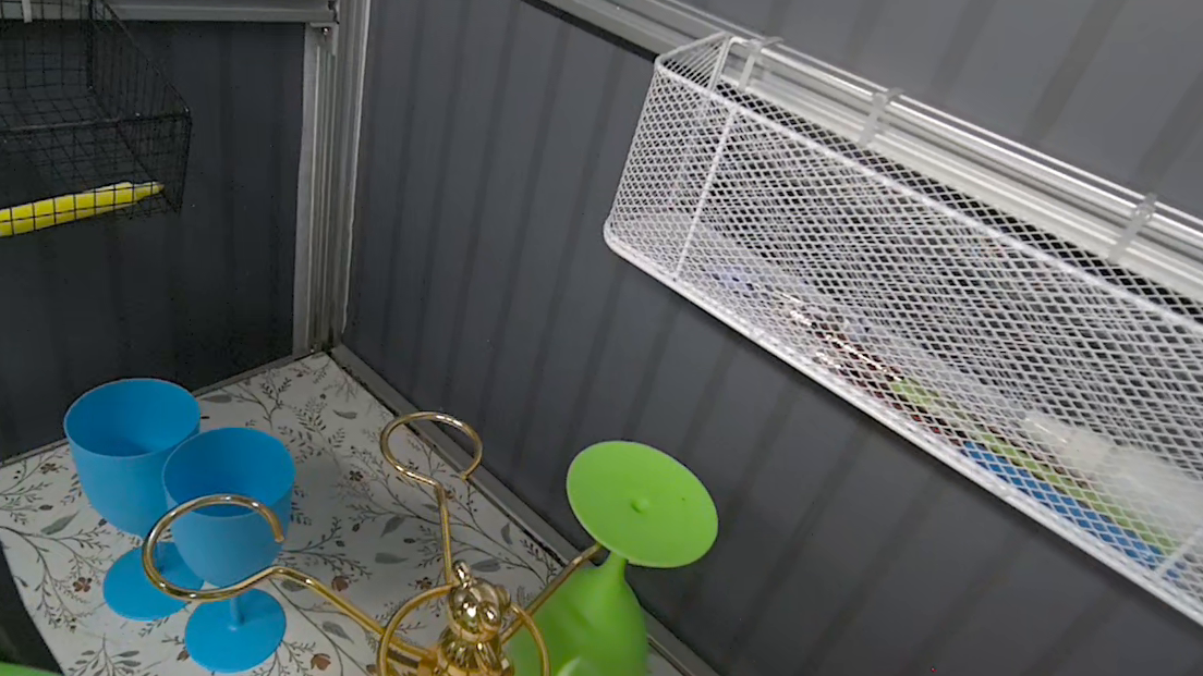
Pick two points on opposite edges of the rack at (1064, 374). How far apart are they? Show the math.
Actual span: about 15.1 cm
Edge pixels: (1009, 501), (1132, 218)
Span in pixels = sqrt((1132 - 1009)^2 + (501 - 218)^2) = 309 px
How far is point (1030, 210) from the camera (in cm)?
40.2
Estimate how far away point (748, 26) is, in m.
0.497
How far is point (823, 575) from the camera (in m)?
0.587
